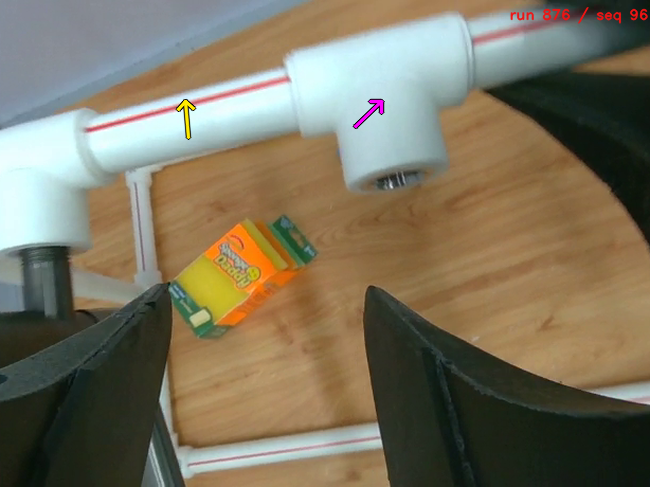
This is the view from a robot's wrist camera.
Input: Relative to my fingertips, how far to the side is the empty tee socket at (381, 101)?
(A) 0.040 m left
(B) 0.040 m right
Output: B
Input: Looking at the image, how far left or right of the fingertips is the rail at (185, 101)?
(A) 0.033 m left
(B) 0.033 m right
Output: A
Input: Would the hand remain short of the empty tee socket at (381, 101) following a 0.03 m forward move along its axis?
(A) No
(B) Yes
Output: B
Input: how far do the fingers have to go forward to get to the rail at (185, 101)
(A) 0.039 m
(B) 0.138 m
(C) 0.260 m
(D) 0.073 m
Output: D
